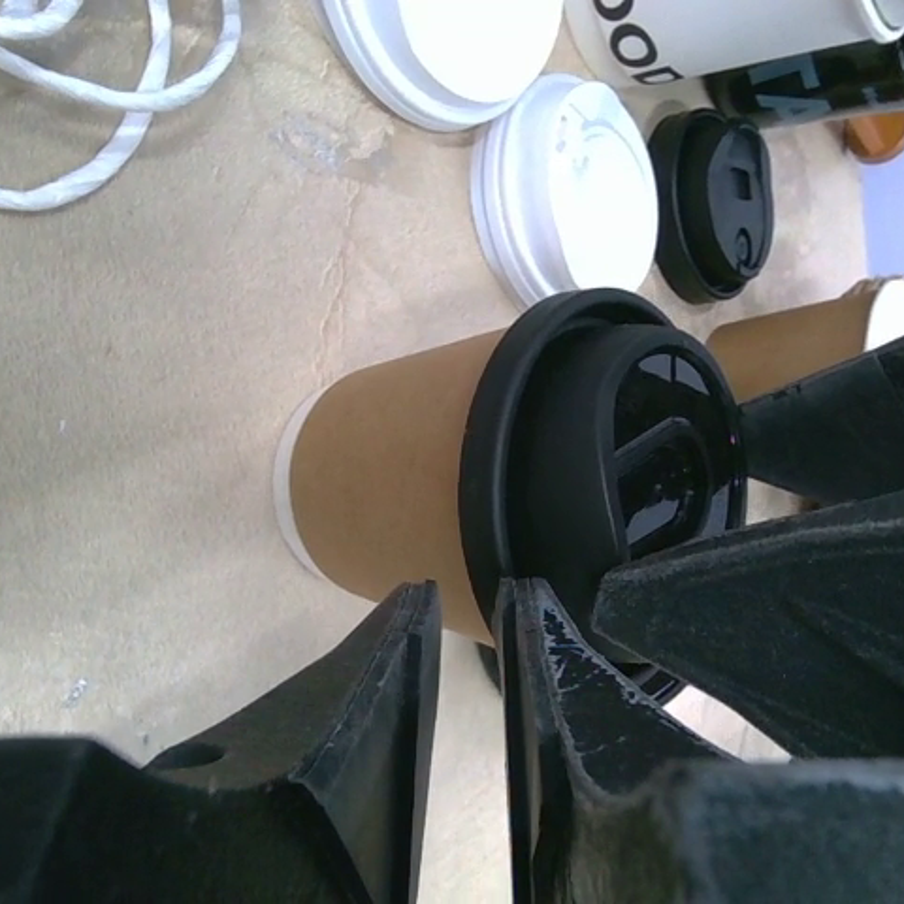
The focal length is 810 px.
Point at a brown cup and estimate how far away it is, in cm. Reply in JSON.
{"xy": [771, 349], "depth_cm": 35.1}
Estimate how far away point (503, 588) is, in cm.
14.2
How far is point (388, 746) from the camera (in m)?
0.09
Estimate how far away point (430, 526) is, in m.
0.17
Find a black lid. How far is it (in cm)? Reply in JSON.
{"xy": [710, 151], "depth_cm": 35.1}
